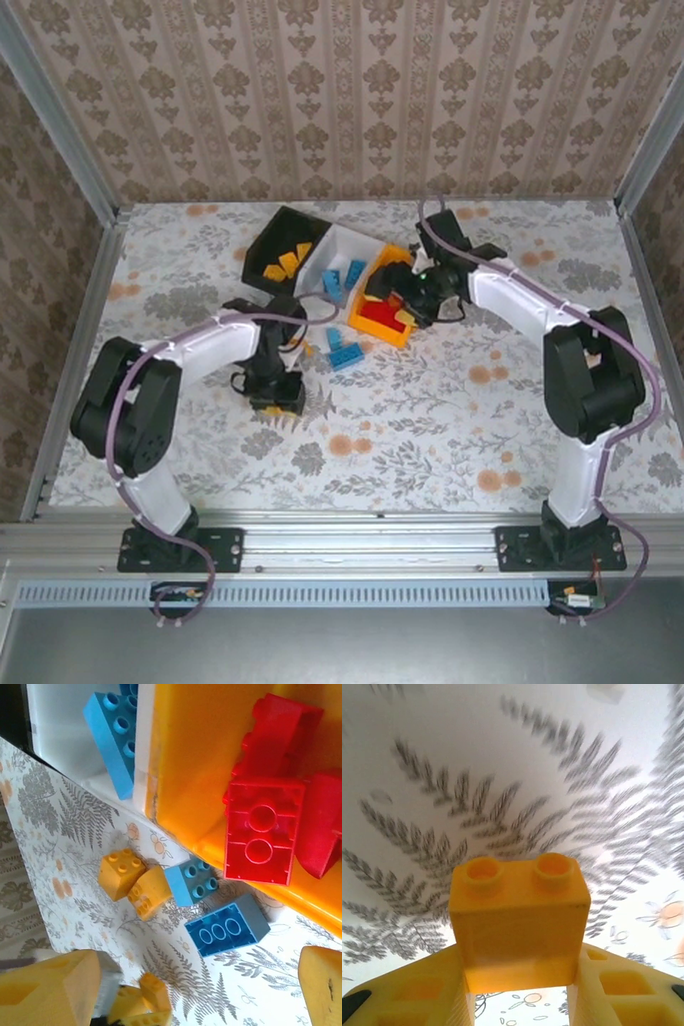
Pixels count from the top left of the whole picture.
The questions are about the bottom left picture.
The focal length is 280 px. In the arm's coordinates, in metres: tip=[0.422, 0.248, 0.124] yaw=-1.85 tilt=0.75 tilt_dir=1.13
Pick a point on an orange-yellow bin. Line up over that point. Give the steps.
Orange-yellow bin: at (194, 762)
Spot straight below the gripper: (284, 894)
Offset right in the picture: about -0.038 m
Offset up in the picture: about 0.063 m
Picture right, in the arm's axes = (cos(yaw), sin(yaw)) = (cos(-1.85), sin(-1.85)) = (-0.276, -0.961)
Picture up, in the arm's axes = (-sin(yaw), cos(yaw)) = (0.961, -0.276)
Move = offset right * picture right + offset up * picture up = -0.038 * (-0.276, -0.961) + 0.063 * (0.961, -0.276) = (0.071, 0.019) m
Target = tip + move = (0.422, 0.248) + (0.071, 0.019) = (0.493, 0.267) m
Length of the move = sqrt(0.071^2 + 0.019^2) = 0.073 m
Already lined up (within 0.02 m)? 0.073 >= 0.02, so no
